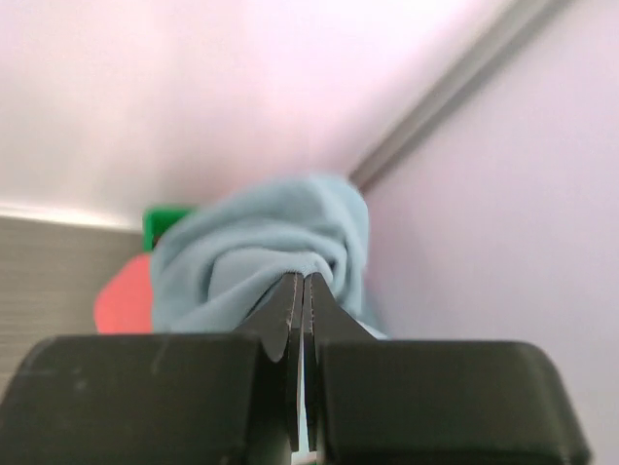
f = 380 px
Along the viewing direction, how far away is the surface at (565, 307)? Reply in plain English. That's 28.5 cm.
How far is the surface at (251, 143) from the surface at (306, 299)? Reply in plain English. Close to 38.8 cm.
Taking the surface at (545, 201) as the closer one, how much farther is the surface at (359, 181)? Reply in plain English. My estimate is 22.4 cm.
Depth ordering question: the surface at (598, 433) in front of the surface at (286, 69) relative to the camera? Write 1 for yes and 0 for no. 1
Is it the case that the surface at (306, 299) lies farther from the camera than the surface at (251, 143)? Write 1 for yes and 0 for no. 0
Find the real distance, not the image one, between the surface at (598, 433) and the surface at (545, 201). Reply in plain English. Looks like 17.0 cm.
